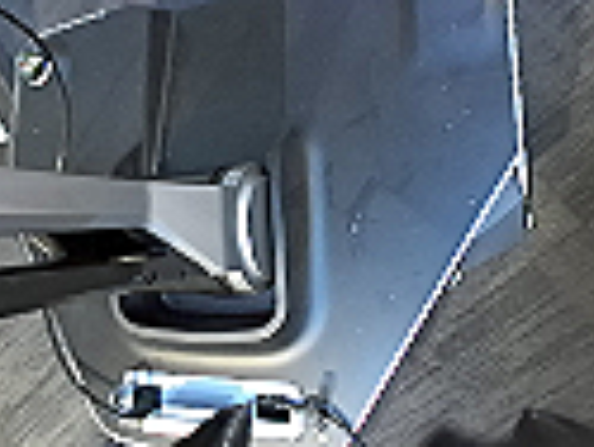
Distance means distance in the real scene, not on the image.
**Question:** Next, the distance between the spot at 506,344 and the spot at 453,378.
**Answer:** Estimated: 10.4 centimetres.

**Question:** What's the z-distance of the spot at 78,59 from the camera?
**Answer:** 58.1 centimetres, roughly.

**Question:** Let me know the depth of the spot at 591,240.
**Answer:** 61.3 centimetres or so.

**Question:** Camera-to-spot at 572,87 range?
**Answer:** Somewhere near 61.1 centimetres.

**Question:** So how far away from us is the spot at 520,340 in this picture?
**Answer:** Close to 65.5 centimetres.

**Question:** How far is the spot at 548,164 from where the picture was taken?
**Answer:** I'd say 62.9 centimetres.

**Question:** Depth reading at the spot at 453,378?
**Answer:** The depth is 69.3 centimetres.

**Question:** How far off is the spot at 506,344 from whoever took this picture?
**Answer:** I'd say 66.3 centimetres.

